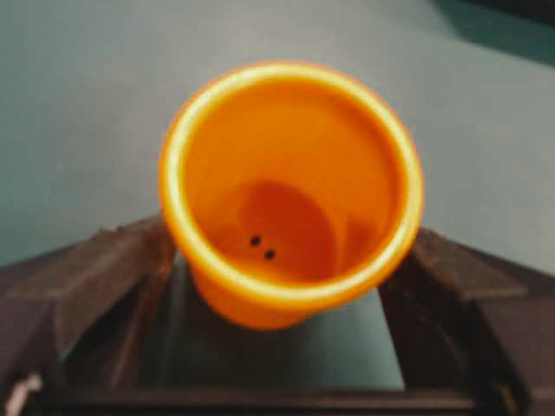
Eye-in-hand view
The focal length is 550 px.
Seen from the camera, pixel (180, 256) lies further off than pixel (188, 114) by about 71 mm.
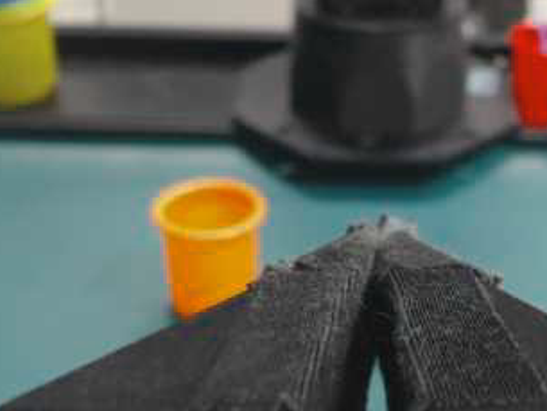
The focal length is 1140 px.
Seen from the camera, pixel (33, 17) lies further off than pixel (503, 221) by about 129 mm.
